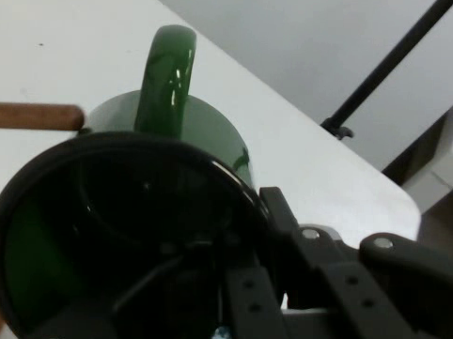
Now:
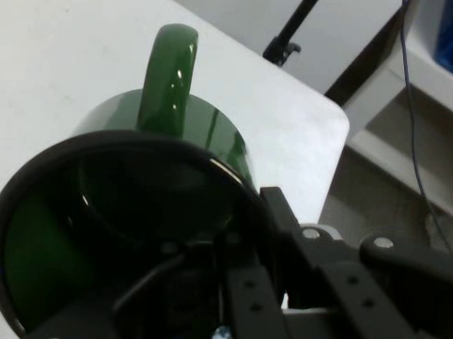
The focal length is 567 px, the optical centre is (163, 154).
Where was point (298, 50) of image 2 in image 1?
[350, 135]
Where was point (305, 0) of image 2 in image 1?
[373, 77]
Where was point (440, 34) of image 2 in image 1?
out of view
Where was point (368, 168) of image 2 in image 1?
hidden
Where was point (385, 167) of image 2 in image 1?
hidden
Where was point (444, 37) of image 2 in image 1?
out of view
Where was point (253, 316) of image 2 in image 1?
on the gripper
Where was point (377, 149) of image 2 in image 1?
hidden
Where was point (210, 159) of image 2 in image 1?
moved
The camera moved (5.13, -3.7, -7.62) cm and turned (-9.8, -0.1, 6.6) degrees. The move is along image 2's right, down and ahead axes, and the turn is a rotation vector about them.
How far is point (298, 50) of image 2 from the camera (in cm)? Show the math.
Same point in image 1: (350, 135)
Lens distortion: small
Without the rotation = (350, 135) rotated by (9.8, 0.1, -6.6) degrees = (346, 14)
Disparity in x = 346 - 298 = 48 px
Pixels from centre = 346 - 163 = 183 px
Depth = (focal length × move right - pixels from centre × move ahead) / disparity = (567 × 5.13 - 183 × (-7.62)) / 48 = (2908.71 - (-1394.46)) / 48 = 4303.17 / 48 = 89.6 cm
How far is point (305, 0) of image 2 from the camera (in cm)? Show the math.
Same point in image 1: (373, 77)
Lens distortion: small
Without the rotation = (373, 77) rotated by (9.8, 0.1, -6.6) degrees = (367, -50)
Disparity in x = 367 - 305 = 62 px
Pixels from centre = 367 - 163 = 204 px
Depth = (focal length × move right - pixels from centre × move ahead) / disparity = (567 × 5.13 - 204 × (-7.62)) / 62 = (2908.71 - (-1554.48)) / 62 = 4463.19 / 62 = 72.0 cm
